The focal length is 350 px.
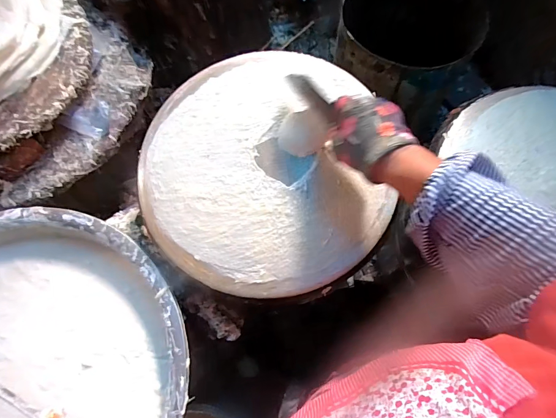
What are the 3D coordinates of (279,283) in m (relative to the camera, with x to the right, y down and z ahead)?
(0.002, 0.101, 0.466)

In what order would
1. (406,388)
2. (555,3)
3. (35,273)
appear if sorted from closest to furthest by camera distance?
(406,388)
(35,273)
(555,3)

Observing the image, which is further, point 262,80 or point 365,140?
point 262,80

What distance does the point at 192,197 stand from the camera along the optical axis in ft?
1.65

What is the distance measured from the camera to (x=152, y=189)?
52.3cm

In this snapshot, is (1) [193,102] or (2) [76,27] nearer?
(1) [193,102]

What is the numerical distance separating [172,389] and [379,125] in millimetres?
435

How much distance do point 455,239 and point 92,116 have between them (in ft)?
2.14

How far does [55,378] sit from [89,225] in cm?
24.4

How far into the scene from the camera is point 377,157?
371 mm

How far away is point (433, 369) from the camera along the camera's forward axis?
0.773 ft

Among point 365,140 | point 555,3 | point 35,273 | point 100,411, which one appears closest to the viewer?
point 365,140

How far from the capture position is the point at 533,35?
2.981ft

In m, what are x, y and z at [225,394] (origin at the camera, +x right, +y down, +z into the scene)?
(-0.173, 0.610, 1.119)

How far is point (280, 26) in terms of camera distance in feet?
3.79

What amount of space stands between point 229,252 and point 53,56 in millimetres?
496

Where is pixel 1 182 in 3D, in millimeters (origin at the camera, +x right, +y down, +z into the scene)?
(-472, -42, 625)

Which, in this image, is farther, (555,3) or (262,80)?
(555,3)

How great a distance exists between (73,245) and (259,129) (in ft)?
1.18

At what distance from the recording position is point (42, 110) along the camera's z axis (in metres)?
0.61

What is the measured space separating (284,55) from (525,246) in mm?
443

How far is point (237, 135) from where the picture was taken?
1.722 feet

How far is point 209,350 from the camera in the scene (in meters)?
0.76
